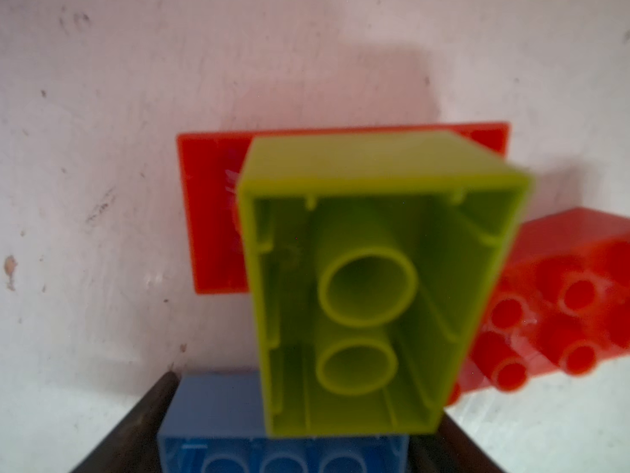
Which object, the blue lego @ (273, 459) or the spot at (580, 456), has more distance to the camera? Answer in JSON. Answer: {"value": "spot at (580, 456)"}
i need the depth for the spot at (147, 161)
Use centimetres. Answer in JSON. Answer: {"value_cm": 7.4}
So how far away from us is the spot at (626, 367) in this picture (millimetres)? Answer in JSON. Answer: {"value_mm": 109}
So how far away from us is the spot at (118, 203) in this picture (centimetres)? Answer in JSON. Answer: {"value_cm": 7.6}
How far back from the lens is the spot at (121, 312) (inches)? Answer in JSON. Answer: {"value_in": 3.4}
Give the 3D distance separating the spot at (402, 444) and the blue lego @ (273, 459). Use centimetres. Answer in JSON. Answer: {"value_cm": 3.5}
